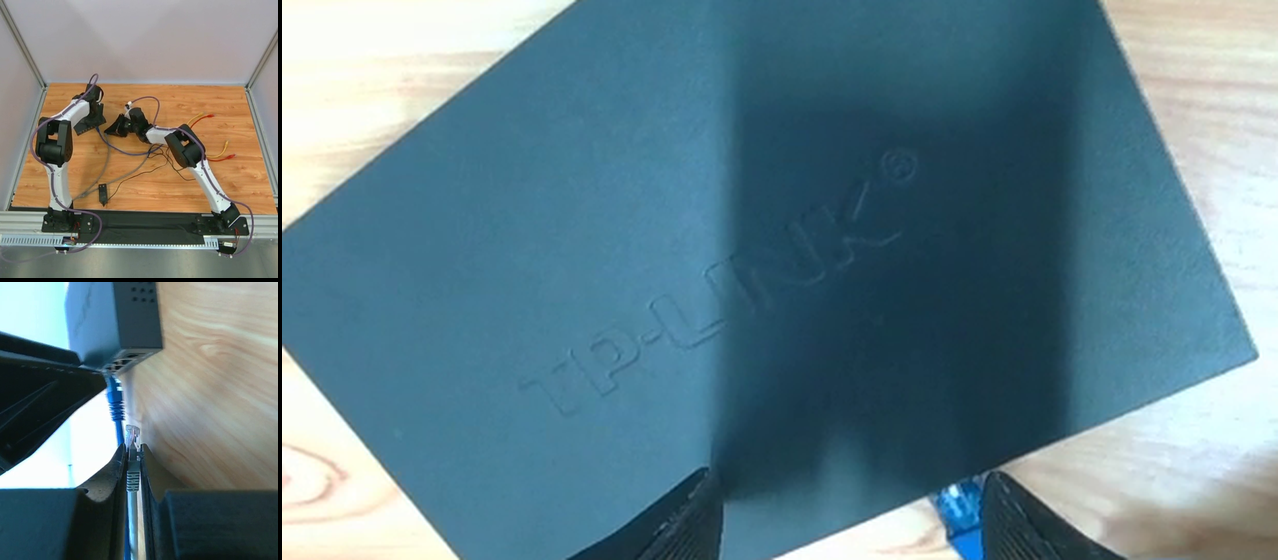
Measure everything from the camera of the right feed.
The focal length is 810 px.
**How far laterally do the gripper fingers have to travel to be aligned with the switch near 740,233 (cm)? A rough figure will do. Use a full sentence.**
The sideways correction needed to align the end effector with the switch near 740,233 is 2 centimetres to the left.

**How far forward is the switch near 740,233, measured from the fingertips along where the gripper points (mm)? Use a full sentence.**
The switch near 740,233 lies ahead of the gripper tips, along the gripper axis, by 20 millimetres.

